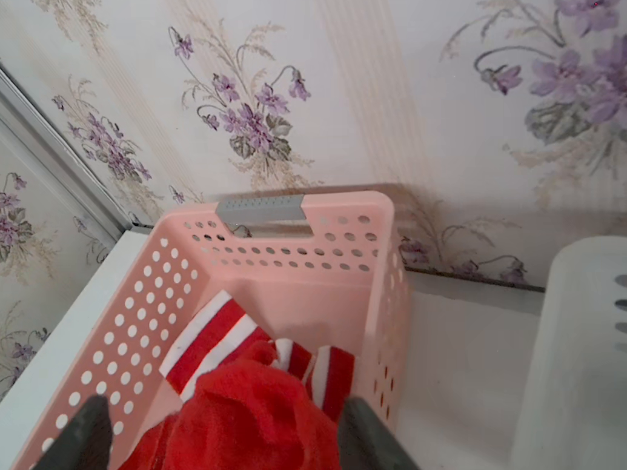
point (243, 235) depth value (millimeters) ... 350
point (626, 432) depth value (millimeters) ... 238
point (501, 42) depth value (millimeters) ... 216
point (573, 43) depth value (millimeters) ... 207
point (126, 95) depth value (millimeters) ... 352
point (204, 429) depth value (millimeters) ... 182
